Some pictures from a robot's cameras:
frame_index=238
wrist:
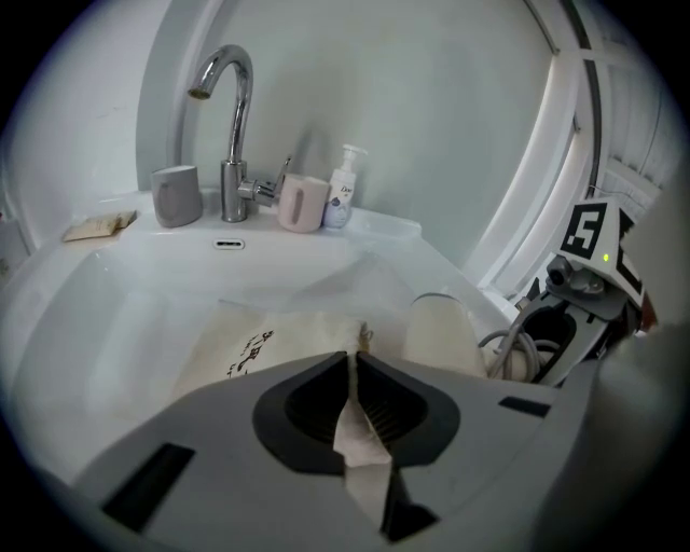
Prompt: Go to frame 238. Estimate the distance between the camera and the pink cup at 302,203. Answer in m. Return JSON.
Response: {"result_m": 0.250}

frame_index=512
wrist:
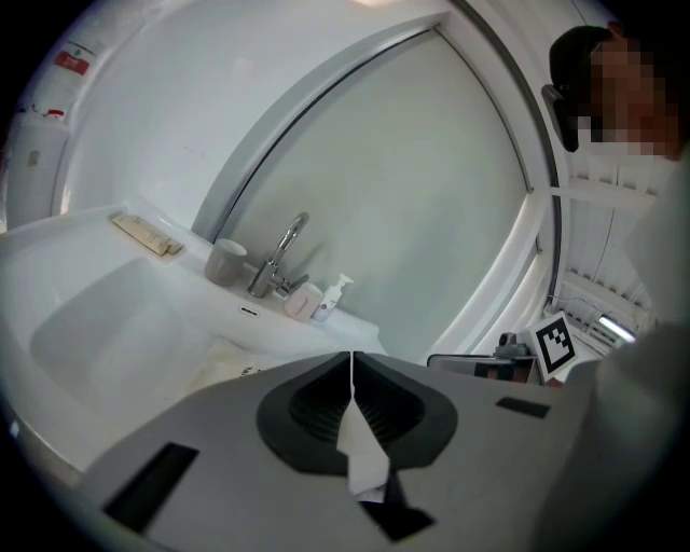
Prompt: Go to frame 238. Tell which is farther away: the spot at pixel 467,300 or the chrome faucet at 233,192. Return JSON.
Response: {"result": "spot at pixel 467,300"}

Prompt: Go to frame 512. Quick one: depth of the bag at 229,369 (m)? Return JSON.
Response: {"result_m": 0.299}

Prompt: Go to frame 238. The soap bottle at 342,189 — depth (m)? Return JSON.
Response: {"result_m": 0.290}

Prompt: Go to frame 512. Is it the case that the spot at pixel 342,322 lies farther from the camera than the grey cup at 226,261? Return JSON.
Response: {"result": true}

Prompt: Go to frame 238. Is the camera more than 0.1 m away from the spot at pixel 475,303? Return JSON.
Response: {"result": true}

